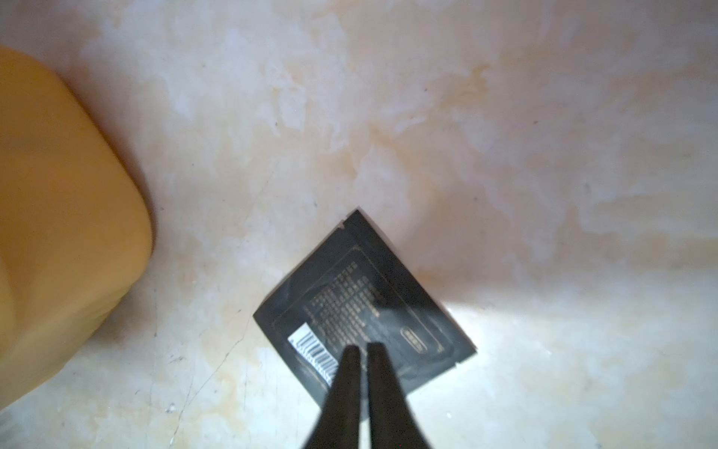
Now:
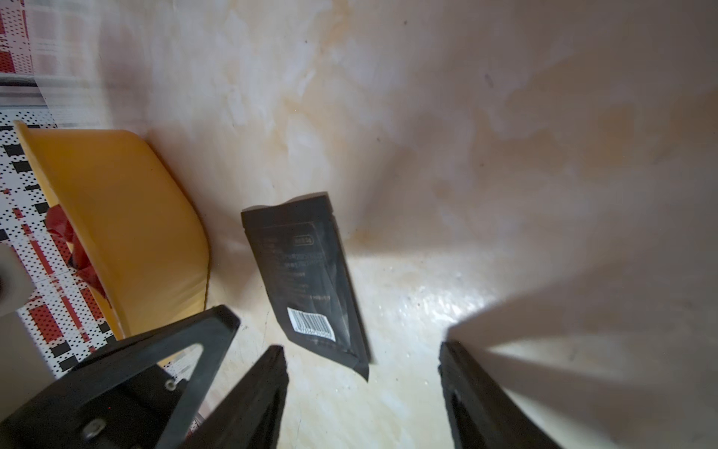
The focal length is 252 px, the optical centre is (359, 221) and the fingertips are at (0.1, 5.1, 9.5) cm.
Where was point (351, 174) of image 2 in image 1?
[434, 219]
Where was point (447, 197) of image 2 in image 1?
[526, 261]
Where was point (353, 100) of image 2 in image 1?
[460, 158]
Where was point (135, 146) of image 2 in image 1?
[53, 82]
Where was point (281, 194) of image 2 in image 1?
[326, 215]
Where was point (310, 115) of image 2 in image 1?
[403, 154]
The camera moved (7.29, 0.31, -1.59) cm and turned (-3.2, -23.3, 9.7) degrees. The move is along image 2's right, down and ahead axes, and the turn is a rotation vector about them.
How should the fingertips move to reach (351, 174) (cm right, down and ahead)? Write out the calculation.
Match in image 1: (434, 219)
Lens distortion: small
With the camera's turn undone = (434, 219) rotated by (3.2, 23.3, -9.7) degrees = (566, 176)
Shift in x = 566 - 351 = 215 px
Pixels from centre = 566 - 359 = 207 px
Depth = (focal length * move right - pixels from centre * move ahead) / shift = (252 * 7.29 - 207 * (-1.59)) / 215 = (1837.08 - (-329.13)) / 215 = 2166.21 / 215 = 10.1 cm
Right of the camera = (x - centre x) * depth / focal length = (351 - 359) * 10.1 / 252 = -0.3 cm
Down from the camera = (y - centre y) * depth / focal length = (174 - 221) * 10.1 / 252 = -1.9 cm
Offset = (right, down, depth) - fingertips = (-0.3, -1.9, 10.1) - (0.1, 5.1, 9.5) = (-0.4, -7.0, 0.6) cm
Would closing now pinch that exact spot? no
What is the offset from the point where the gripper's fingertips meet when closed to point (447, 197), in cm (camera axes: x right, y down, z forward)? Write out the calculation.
Match in image 1: (526, 261)
Lens distortion: small
With the camera's turn undone = (526, 261) rotated by (3.2, 23.3, -9.7) degrees = (749, 208)
Shift in x = 749 - 447 = 302 px
Pixels from centre = 749 - 359 = 390 px
Depth = (focal length * move right - pixels from centre * move ahead) / shift = (252 * 7.29 - 390 * (-1.59)) / 302 = (1837.08 - (-620.1)) / 302 = 2457.18 / 302 = 8.1 cm
Right of the camera = (x - centre x) * depth / focal length = (447 - 359) * 8.1 / 252 = 2.8 cm
Down from the camera = (y - centre y) * depth / focal length = (197 - 221) * 8.1 / 252 = -0.8 cm
Offset = (right, down, depth) - fingertips = (2.8, -0.8, 8.1) - (0.1, 5.1, 9.5) = (2.7, -5.9, -1.4) cm
Would closing now pinch that exact spot? no
